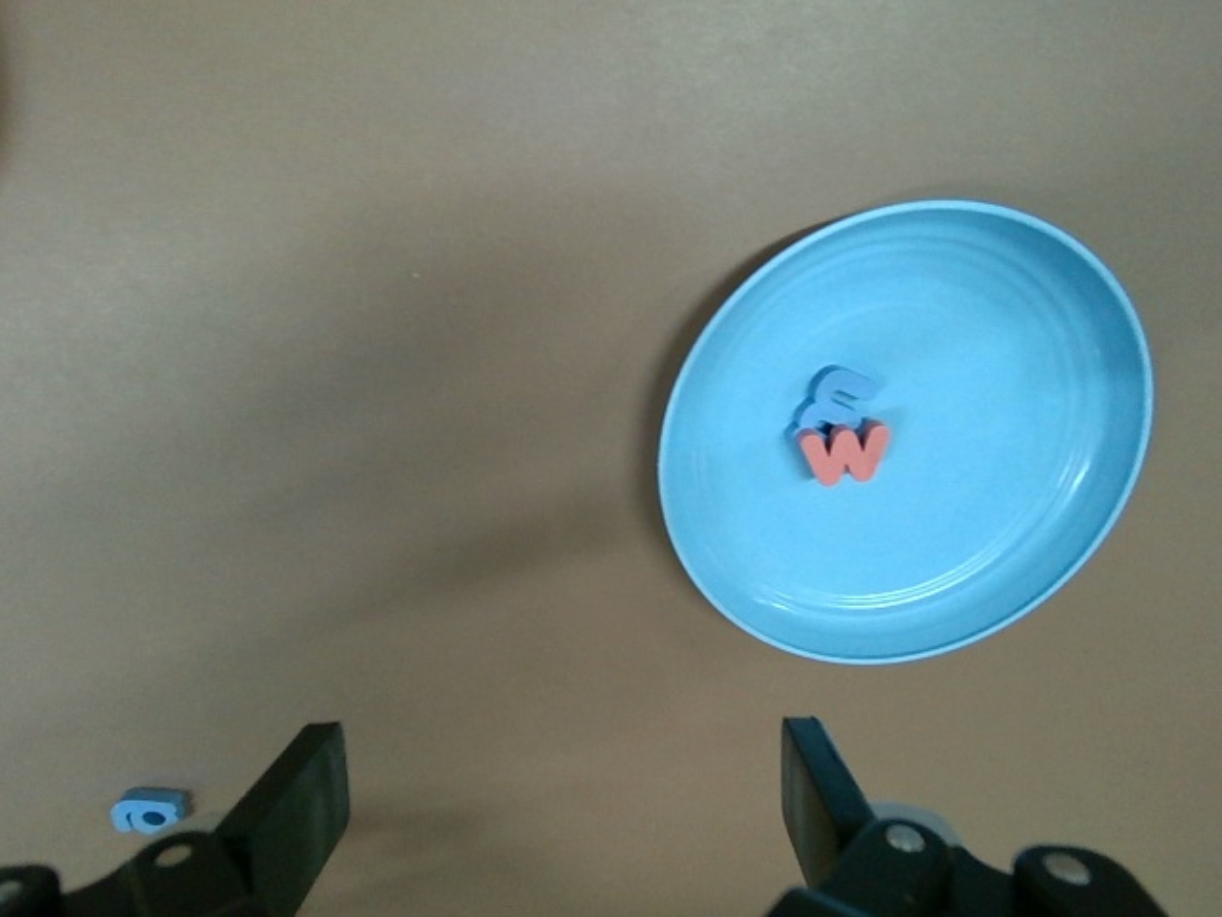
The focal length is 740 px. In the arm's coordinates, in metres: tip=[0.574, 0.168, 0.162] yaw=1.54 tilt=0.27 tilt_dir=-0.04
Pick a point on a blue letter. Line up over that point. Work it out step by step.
Blue letter: at (835, 396)
Going straight down, the gripper lands at: (586, 455)
Offset right in the image ≈ 0.103 m
Offset up in the image ≈ 0.026 m
Image right, in the arm's axes = (cos(yaw), sin(yaw)) = (cos(1.54), sin(1.54)) = (0.031, 1.000)
Image up, in the arm's axes = (-sin(yaw), cos(yaw)) = (-1.000, 0.031)
Move = offset right × image right + offset up × image up = 0.103 × (0.031, 1.000) + 0.026 × (-1.000, 0.031) = (-0.023, 0.104) m
Target = tip + move = (0.574, 0.168) + (-0.023, 0.104) = (0.551, 0.272) m
Length of the move = √((-0.023)² + 0.104²) = 0.107 m
Lined up before moving (within 0.02 m)? 0.107 ≥ 0.02, so no
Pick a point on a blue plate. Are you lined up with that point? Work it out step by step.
Blue plate: at (993, 325)
Going straight down, the gripper lands at: (586, 455)
Offset right in the image ≈ 0.165 m
Offset up in the image ≈ 0.055 m
Image right, in the arm's axes = (cos(yaw), sin(yaw)) = (cos(1.54), sin(1.54)) = (0.031, 1.000)
Image up, in the arm's axes = (-sin(yaw), cos(yaw)) = (-1.000, 0.031)
Move = offset right × image right + offset up × image up = 0.165 × (0.031, 1.000) + 0.055 × (-1.000, 0.031) = (-0.050, 0.167) m
Target = tip + move = (0.574, 0.168) + (-0.050, 0.167) = (0.524, 0.335) m
Length of the move = √((-0.050)² + 0.167²) = 0.174 m
Lined up (within 0.02 m)? 0.174 ≥ 0.02, so no
